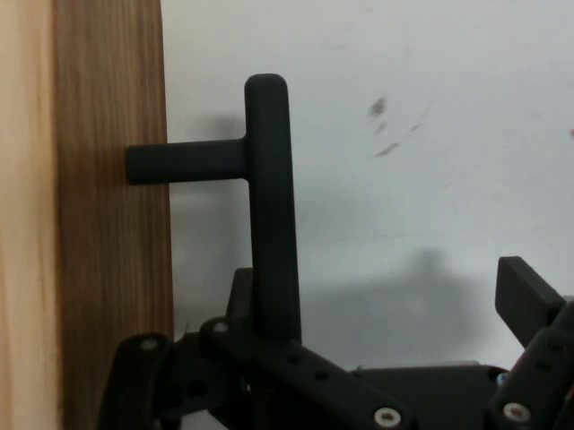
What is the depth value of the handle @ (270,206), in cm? Roughly 14.8cm.
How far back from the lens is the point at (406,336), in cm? Approximately 22.7cm.
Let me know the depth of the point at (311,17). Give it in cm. I'd say 24.5cm.
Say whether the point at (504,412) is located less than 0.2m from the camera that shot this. Yep.
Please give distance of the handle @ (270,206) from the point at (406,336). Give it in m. Just about 0.109m.
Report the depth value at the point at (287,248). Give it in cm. Close to 14.7cm.
